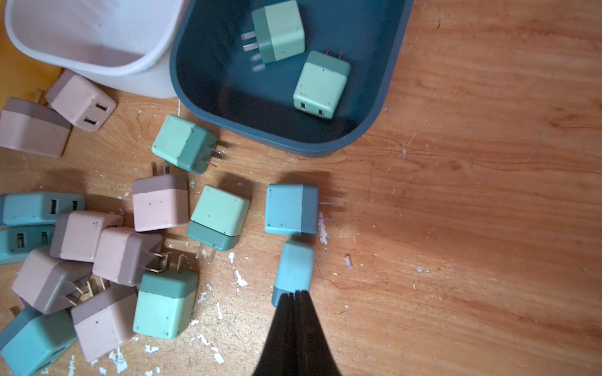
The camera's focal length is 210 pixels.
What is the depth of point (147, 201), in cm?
19.0
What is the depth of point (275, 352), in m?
0.064
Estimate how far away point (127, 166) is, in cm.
22.7
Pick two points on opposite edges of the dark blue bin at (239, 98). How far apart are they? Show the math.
Actual size: about 16.0 cm
Opposite edges: (171, 78), (390, 78)
Size in the image = 390 - 171 = 219 px
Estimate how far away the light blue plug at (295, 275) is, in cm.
16.2
